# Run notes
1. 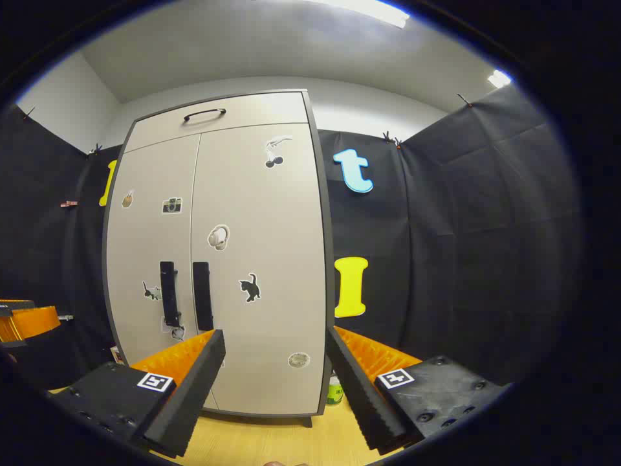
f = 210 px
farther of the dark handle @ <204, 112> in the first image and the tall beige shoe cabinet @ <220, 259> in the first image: The dark handle
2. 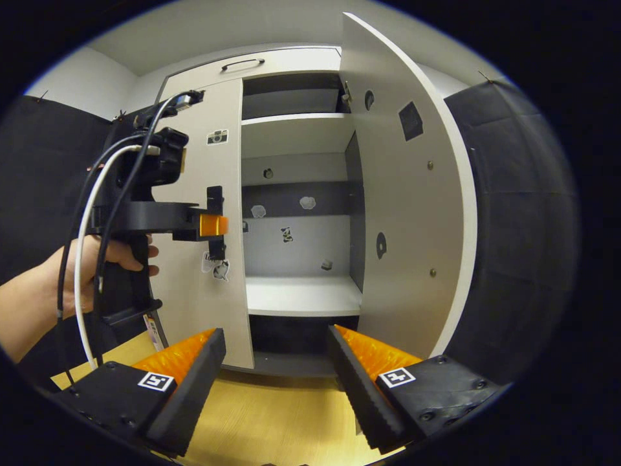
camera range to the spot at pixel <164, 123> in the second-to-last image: 38.5 cm
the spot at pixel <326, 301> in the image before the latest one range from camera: 35.5 cm
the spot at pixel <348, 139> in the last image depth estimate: 51.8 cm
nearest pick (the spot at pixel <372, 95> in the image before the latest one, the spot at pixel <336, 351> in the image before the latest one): The spot at pixel <336, 351> in the image before the latest one
